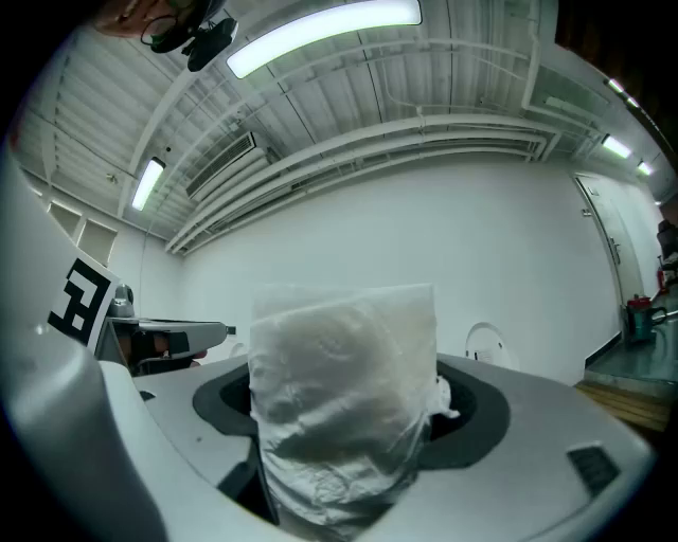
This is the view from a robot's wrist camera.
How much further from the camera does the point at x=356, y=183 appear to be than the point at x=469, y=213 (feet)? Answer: Approx. 1.6 feet
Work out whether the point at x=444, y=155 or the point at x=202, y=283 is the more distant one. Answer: The point at x=202, y=283
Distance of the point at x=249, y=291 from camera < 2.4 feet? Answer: No
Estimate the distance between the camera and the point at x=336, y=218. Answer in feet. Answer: Approx. 5.4 feet
